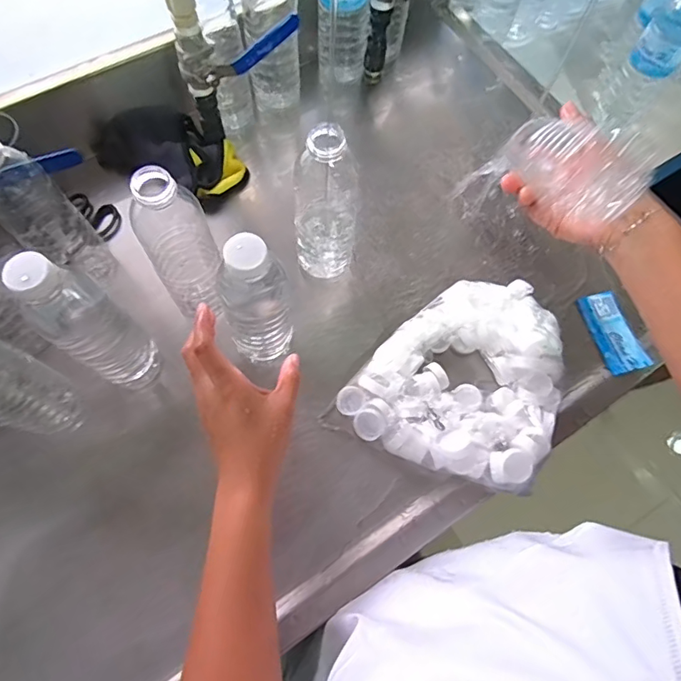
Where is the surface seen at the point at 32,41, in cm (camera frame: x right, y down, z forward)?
(-37.5, -36.4, 59.5)

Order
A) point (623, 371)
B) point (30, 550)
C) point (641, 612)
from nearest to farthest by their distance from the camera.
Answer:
point (641, 612) → point (30, 550) → point (623, 371)

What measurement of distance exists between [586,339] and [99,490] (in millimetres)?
557

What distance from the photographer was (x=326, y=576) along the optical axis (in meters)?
0.47

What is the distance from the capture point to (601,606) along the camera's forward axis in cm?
25.4

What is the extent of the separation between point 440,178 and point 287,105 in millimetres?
230

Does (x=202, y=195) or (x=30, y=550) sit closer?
(x=30, y=550)

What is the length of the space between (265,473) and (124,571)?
0.20 meters

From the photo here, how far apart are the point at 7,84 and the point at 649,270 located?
73.0 cm

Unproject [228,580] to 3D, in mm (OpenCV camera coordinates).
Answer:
(-81, 174, 354)

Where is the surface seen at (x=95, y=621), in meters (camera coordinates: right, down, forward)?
(-0.220, 0.253, 0.439)

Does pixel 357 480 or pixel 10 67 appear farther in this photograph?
pixel 10 67

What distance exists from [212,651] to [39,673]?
0.679ft

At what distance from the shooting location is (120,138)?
59.3 centimetres

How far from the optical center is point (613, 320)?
0.57m

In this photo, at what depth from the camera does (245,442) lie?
38.7cm

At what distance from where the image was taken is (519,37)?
0.79 meters

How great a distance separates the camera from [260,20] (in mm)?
554

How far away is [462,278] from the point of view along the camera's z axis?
1.918ft

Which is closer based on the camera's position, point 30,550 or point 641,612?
point 641,612

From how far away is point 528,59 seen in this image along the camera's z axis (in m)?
0.78

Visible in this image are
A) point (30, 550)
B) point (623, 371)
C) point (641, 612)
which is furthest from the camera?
point (623, 371)

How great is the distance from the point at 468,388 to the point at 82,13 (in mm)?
657
